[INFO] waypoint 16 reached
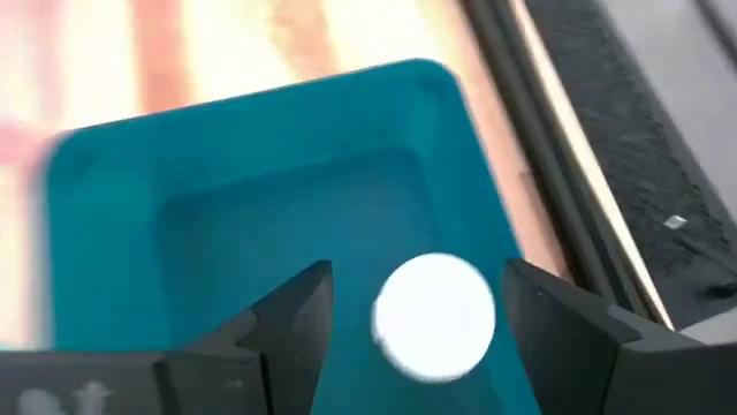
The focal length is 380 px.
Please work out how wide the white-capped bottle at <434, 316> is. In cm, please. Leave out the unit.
4.5
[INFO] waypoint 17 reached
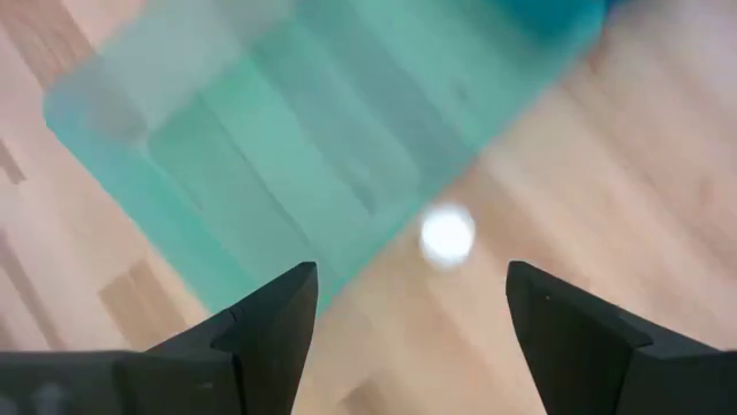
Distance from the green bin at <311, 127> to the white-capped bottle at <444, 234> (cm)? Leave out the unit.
12.2
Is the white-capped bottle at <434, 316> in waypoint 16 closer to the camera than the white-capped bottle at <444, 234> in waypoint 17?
yes
